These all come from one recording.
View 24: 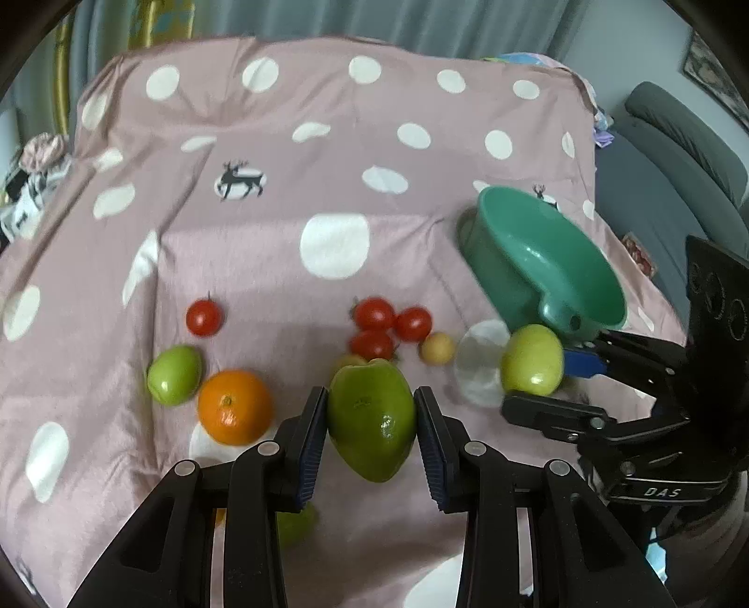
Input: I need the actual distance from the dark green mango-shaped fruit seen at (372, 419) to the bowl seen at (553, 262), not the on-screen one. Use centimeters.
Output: 36.1 cm
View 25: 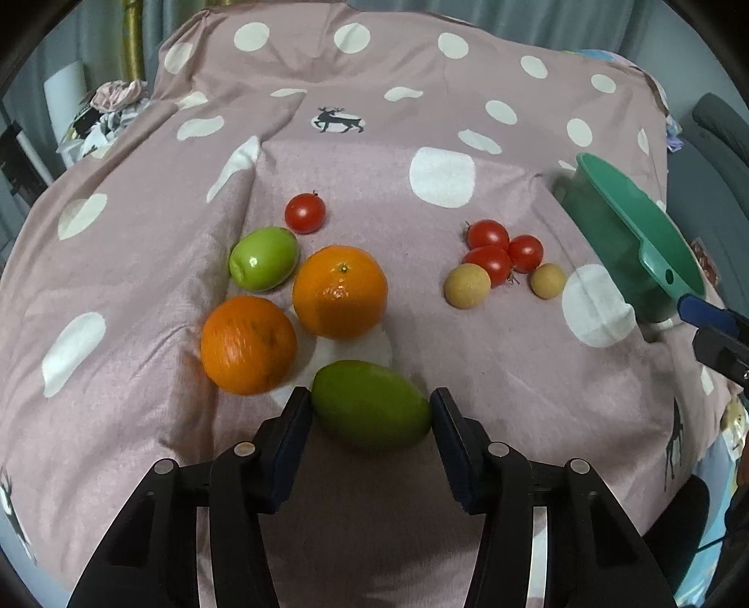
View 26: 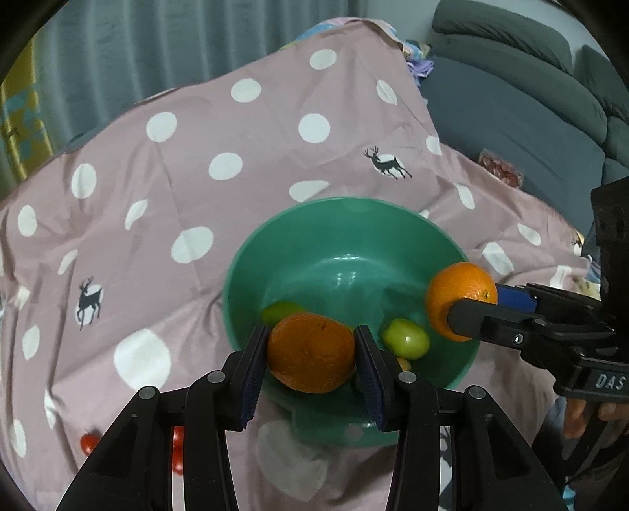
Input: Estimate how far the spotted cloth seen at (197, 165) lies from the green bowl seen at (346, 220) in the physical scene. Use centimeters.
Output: 34.6 cm
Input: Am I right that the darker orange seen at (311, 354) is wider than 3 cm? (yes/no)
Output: Yes
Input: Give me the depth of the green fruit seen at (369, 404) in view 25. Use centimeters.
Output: 9.8 cm
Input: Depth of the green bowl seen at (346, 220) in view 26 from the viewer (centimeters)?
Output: 25.0 cm
